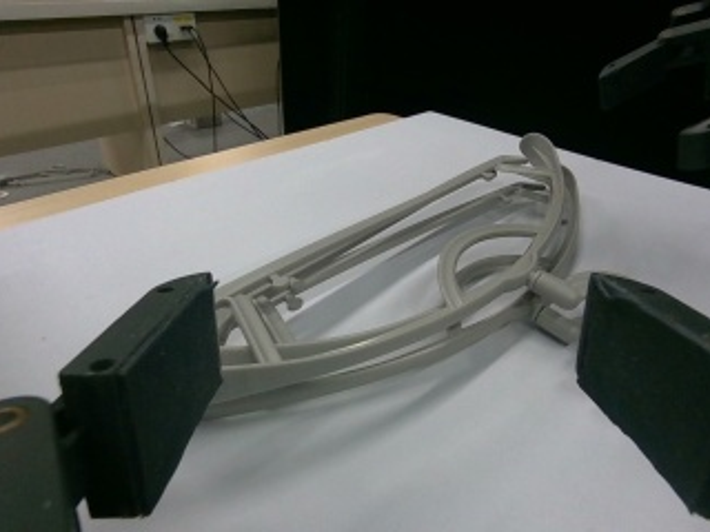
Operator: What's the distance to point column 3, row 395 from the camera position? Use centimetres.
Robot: 24.3 centimetres
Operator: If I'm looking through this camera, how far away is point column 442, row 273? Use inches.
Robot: 11.1 inches
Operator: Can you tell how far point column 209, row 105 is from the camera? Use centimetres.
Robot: 168.7 centimetres
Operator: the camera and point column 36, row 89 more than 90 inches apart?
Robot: nope
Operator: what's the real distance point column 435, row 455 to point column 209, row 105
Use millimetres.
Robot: 1693 millimetres
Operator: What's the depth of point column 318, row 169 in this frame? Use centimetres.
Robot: 50.5 centimetres
